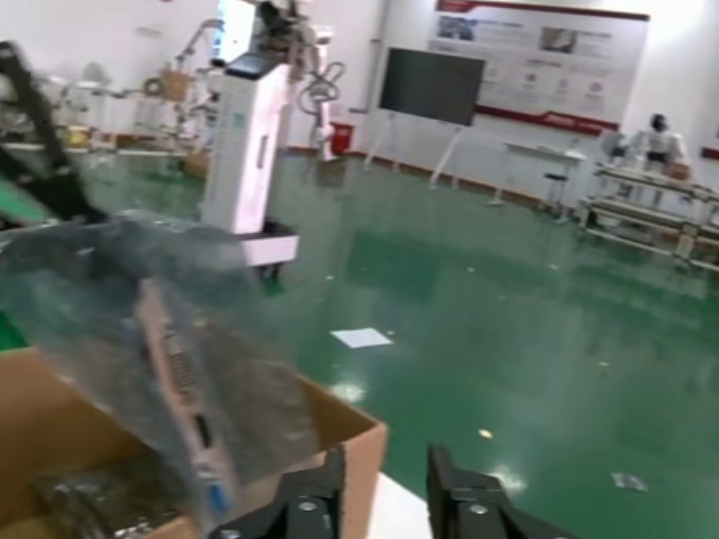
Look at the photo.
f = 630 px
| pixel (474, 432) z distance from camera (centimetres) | 228.9 |
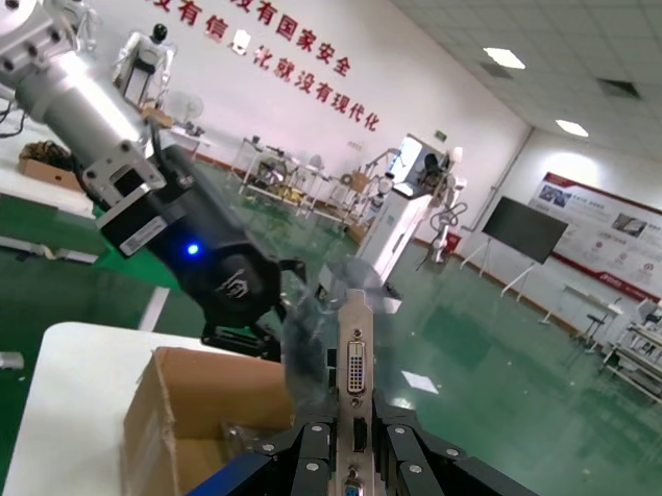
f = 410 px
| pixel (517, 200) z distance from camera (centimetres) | 699.1 |
